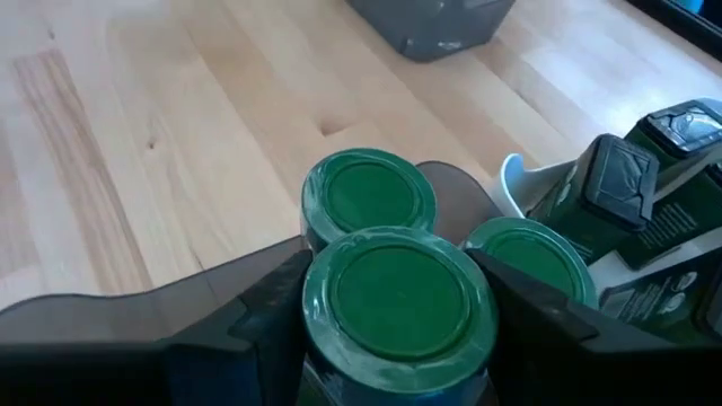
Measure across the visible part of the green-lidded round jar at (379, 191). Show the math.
Physical span ≈ 4.1 cm
Edges: (301, 206), (429, 183)
Span in pixels = sqrt((429 - 301)^2 + (206 - 183)^2) = 130 px
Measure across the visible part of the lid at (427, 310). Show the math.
Physical span ≈ 4.2 cm
Edges: (304, 310), (495, 310)
Span in pixels = 495 - 304 = 191 px
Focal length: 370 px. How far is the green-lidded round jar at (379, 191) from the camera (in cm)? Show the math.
Depth = focal length * physical span / span in pixels = 370 * 4.1 / 130 = 11.7 cm
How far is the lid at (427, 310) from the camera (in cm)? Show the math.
Depth = focal length * physical span / span in pixels = 370 * 4.2 / 191 = 8.1 cm
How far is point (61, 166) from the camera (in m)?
0.23
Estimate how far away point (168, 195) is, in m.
0.23
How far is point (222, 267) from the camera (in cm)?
21.1
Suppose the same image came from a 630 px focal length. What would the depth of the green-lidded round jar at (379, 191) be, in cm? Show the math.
Depth = focal length * physical span / span in pixels = 630 * 4.1 / 130 = 19.9 cm
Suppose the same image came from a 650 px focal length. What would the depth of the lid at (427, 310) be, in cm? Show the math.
Depth = focal length * physical span / span in pixels = 650 * 4.2 / 191 = 14.3 cm
